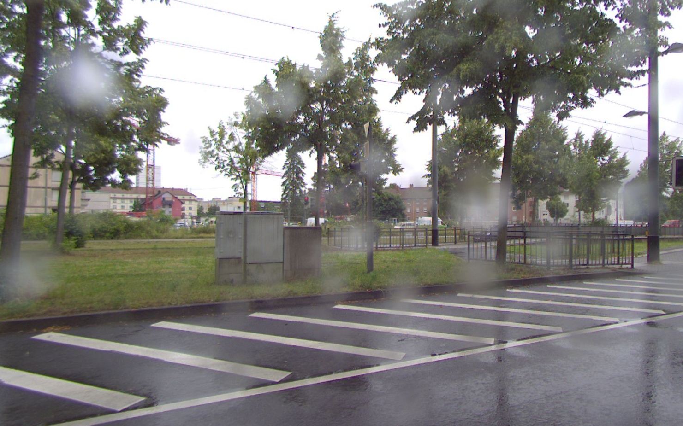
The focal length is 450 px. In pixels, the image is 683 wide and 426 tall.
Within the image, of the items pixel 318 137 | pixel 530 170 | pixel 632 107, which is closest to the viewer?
pixel 632 107

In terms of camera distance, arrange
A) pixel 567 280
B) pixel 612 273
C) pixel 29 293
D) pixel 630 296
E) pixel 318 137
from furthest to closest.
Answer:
pixel 318 137 > pixel 612 273 > pixel 567 280 > pixel 630 296 > pixel 29 293

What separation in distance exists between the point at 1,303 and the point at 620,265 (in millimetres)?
13441

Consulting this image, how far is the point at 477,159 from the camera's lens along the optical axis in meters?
39.2

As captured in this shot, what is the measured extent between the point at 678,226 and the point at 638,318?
40.1m

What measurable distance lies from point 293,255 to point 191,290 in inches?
94.2

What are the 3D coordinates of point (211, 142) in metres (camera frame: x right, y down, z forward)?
(-8.69, -4.53, 30.91)

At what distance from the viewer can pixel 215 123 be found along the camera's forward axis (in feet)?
101

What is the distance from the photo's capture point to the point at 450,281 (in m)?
8.83

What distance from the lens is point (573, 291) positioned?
8586 millimetres

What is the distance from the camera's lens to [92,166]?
2827 cm

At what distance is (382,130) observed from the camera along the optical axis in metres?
35.2

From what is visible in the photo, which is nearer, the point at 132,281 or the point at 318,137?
the point at 132,281

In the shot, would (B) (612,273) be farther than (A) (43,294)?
Yes

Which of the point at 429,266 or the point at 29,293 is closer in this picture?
the point at 29,293

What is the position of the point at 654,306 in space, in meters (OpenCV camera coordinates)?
(5.19, 1.48, 7.33)

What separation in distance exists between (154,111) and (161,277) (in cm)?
887

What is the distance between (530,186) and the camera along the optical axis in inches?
1882

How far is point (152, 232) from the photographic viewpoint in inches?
1490

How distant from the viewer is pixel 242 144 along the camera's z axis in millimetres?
29750

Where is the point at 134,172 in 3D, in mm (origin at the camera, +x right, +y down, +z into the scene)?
(-12395, -2362, 27692)

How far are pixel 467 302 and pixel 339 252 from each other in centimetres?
945

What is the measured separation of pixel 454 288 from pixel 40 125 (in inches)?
1050
